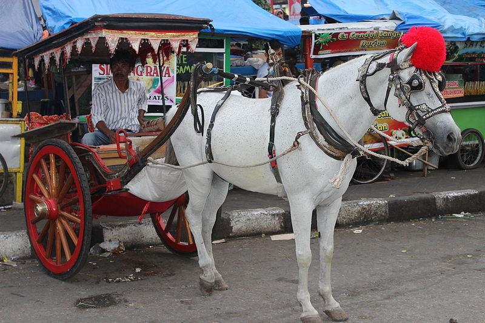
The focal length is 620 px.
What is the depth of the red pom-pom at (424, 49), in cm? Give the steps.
Opposite edges: (399, 42), (445, 42)
True size ≈ 26.5 cm
Apparent size = 445 - 399 = 46 px
Distance from the camera = focal length × true size / apparent size = 620 × 26.5 / 46 = 357.2 cm
